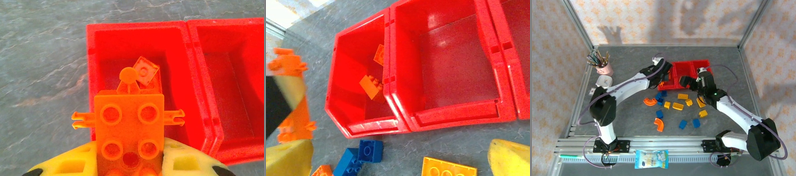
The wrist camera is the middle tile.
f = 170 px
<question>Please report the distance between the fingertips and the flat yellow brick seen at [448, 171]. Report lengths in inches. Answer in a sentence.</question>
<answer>Distance from the claw tips to the flat yellow brick seen at [448, 171] is estimated at 5.7 inches.</answer>
